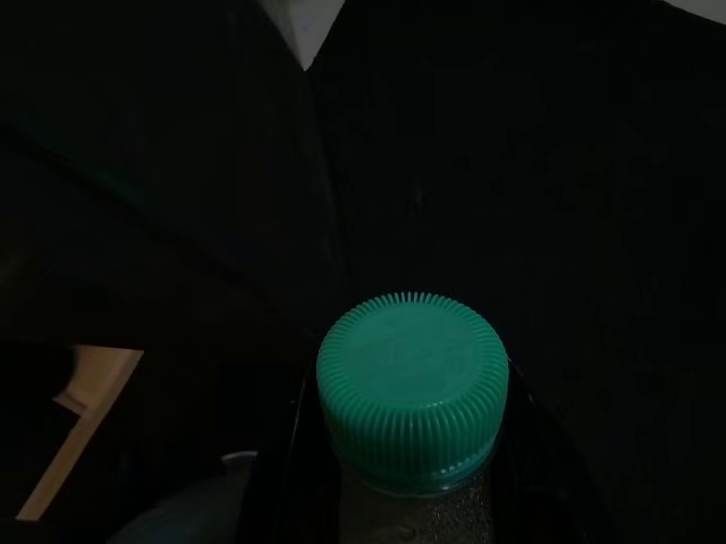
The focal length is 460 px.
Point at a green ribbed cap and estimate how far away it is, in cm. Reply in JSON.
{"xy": [414, 371], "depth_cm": 7.1}
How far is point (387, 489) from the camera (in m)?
0.071
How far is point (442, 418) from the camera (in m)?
0.066
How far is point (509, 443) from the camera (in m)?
0.076
